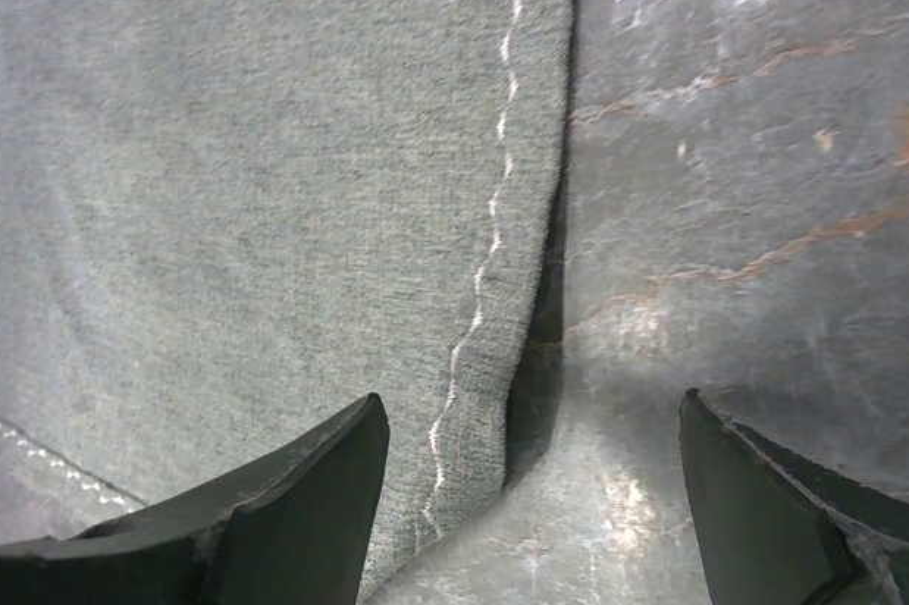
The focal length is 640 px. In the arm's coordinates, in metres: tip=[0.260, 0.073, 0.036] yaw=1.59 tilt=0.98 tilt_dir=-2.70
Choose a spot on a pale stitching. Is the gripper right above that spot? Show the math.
Pale stitching: pixel (504, 44)
Spot straight below the gripper: (590, 395)
Offset right in the image: about -0.026 m
Offset up in the image: about 0.101 m
Image right, in the arm's axes = (cos(yaw), sin(yaw)) = (cos(1.59), sin(1.59)) = (-0.019, 1.000)
Image up, in the arm's axes = (-sin(yaw), cos(yaw)) = (-1.000, -0.019)
Move = offset right * image right + offset up * image up = -0.026 * (-0.019, 1.000) + 0.101 * (-1.000, -0.019) = (-0.101, -0.028) m
New position = tip + move = (0.260, 0.073) + (-0.101, -0.028) = (0.159, 0.045) m
Length of the move = sqrt((-0.101)^2 + (-0.028)^2) = 0.105 m
Lined up (within 0.02 m)? 0.105 >= 0.02, so no
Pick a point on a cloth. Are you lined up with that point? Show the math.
Cloth: pixel (254, 157)
Spot straight below the gripper: (590, 395)
Offset right in the image: about -0.145 m
Offset up in the image: about 0.085 m
Image right, in the arm's axes = (cos(yaw), sin(yaw)) = (cos(1.59), sin(1.59)) = (-0.019, 1.000)
Image up, in the arm's axes = (-sin(yaw), cos(yaw)) = (-1.000, -0.019)
Move = offset right * image right + offset up * image up = -0.145 * (-0.019, 1.000) + 0.085 * (-1.000, -0.019) = (-0.082, -0.147) m
New position = tip + move = (0.260, 0.073) + (-0.082, -0.147) = (0.178, -0.074) m
Length of the move = sqrt((-0.082)^2 + (-0.147)^2) = 0.168 m
Lined up (within 0.02 m)? 0.168 >= 0.02, so no
